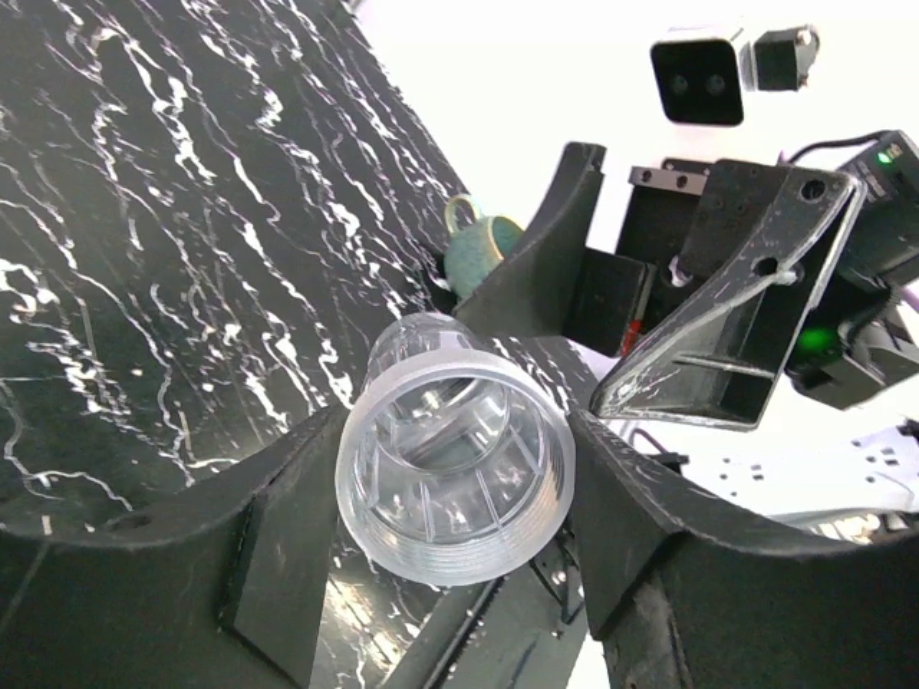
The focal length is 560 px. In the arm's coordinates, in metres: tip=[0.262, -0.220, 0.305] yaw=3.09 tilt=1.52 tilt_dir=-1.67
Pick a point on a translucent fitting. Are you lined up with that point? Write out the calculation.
Translucent fitting: at (454, 472)
Going straight down, the gripper lands at: (428, 436)
Offset right in the image ≈ 0.012 m
Offset up in the image ≈ -0.006 m
Image right, in the arm's axes = (cos(yaw), sin(yaw)) = (cos(3.09), sin(3.09)) = (-0.999, 0.052)
Image up, in the arm's axes = (-sin(yaw), cos(yaw)) = (-0.052, -0.999)
Move = offset right × image right + offset up × image up = 0.012 × (-0.999, 0.052) + (-0.006) × (-0.052, -0.999) = (-0.012, 0.007) m
New position = tip + move = (0.262, -0.220) + (-0.012, 0.007) = (0.250, -0.213) m
Length of the move = √((-0.012)² + 0.007²) = 0.014 m
Lined up (within 0.02 m)? 0.014 < 0.02, so yes
